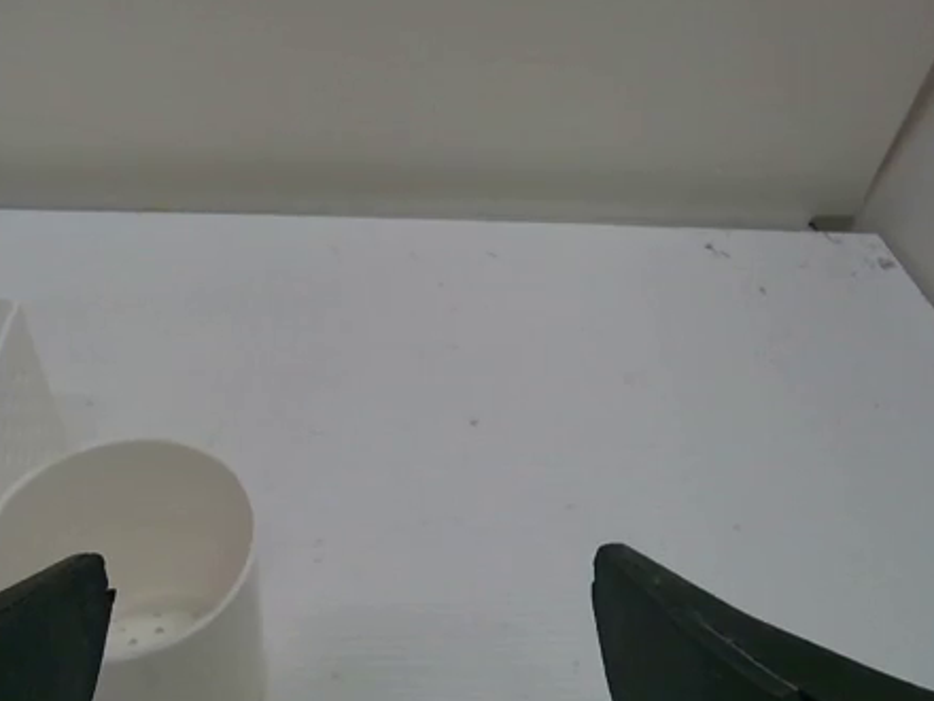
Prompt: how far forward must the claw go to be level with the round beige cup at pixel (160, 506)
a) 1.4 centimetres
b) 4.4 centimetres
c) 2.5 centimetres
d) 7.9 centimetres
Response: d

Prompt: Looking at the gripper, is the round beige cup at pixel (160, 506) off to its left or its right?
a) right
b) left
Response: b

